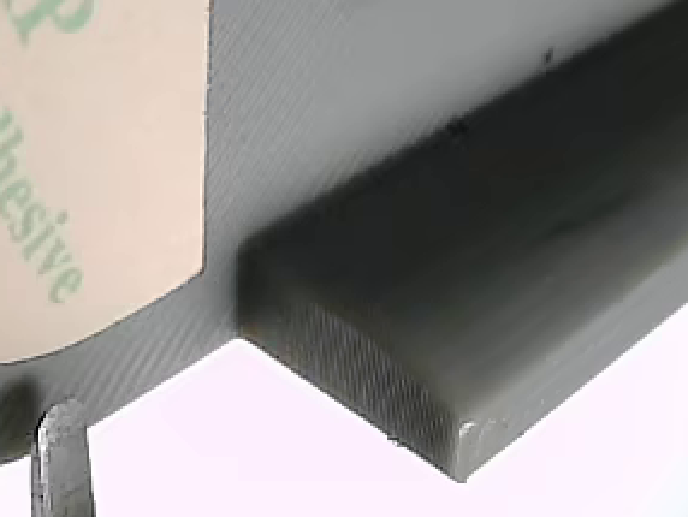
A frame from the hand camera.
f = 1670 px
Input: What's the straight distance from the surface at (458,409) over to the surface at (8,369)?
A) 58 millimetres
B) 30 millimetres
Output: B
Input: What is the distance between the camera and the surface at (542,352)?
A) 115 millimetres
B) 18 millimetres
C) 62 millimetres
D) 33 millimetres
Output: A
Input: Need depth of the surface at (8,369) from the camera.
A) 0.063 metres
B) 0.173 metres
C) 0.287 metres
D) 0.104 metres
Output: D
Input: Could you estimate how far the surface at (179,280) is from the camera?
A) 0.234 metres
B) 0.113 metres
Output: B
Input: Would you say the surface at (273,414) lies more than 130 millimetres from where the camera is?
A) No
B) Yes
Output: B
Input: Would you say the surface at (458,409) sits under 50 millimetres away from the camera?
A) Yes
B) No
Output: B
